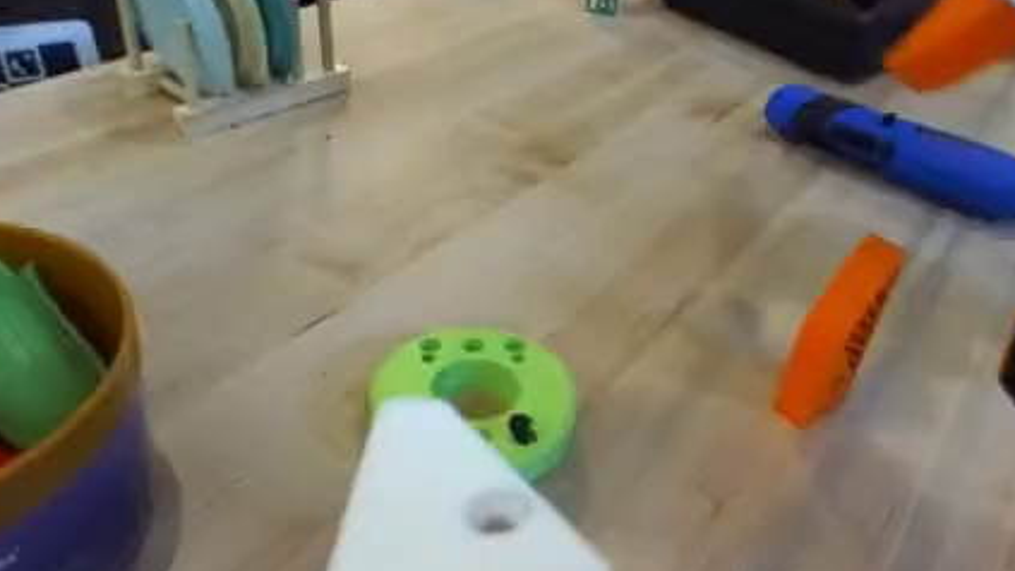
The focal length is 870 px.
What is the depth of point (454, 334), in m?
0.403
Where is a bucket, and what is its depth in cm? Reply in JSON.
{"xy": [13, 550], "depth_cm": 22.9}
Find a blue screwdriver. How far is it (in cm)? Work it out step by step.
Location: (901, 157)
Endpoints: (896, 186), (917, 122)
Size in the image = √((917 - 896)² + (186 - 122)²) = 67 px
True size ≈ 4.6 cm
Depth = focal length × true size / size in the image = 870 × 4.6 / 67 = 59.7 cm
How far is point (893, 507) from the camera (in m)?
0.385
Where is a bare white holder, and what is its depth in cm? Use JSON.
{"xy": [457, 550], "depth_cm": 10.4}
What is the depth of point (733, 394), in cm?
42.8
